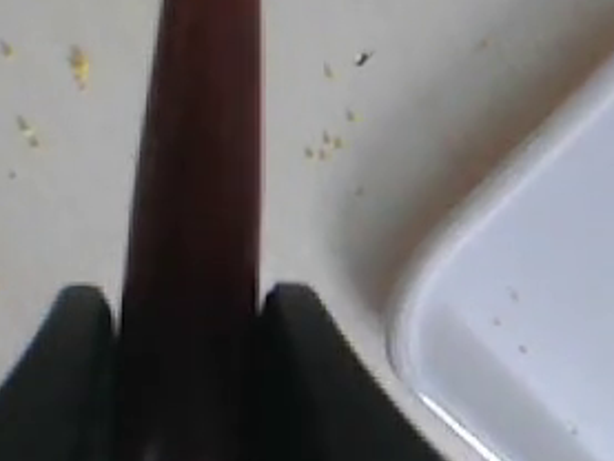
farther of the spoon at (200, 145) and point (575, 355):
Point (575, 355).
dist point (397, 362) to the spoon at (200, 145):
16.3 centimetres.
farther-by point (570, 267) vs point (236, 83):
17.4 centimetres.
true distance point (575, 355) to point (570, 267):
3.1 centimetres.
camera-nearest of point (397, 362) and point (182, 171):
Point (182, 171).
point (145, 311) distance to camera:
10.7 centimetres.
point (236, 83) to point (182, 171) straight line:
1.0 centimetres.
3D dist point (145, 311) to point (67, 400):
1.7 centimetres.
